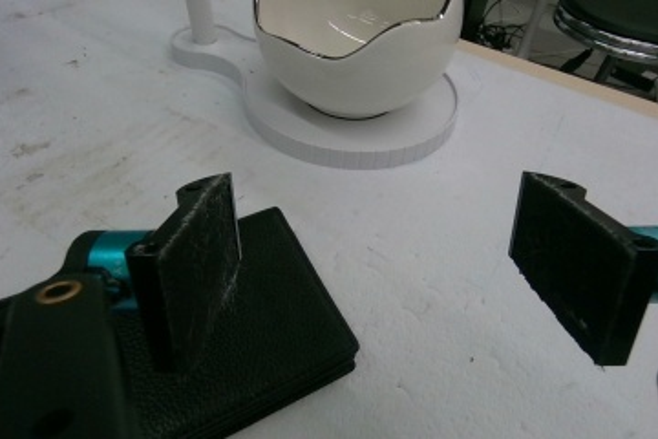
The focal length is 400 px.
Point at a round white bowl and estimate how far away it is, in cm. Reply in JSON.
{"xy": [342, 74], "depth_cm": 22.4}
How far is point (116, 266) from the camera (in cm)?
8.0
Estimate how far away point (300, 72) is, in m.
0.235
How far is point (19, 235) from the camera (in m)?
0.212
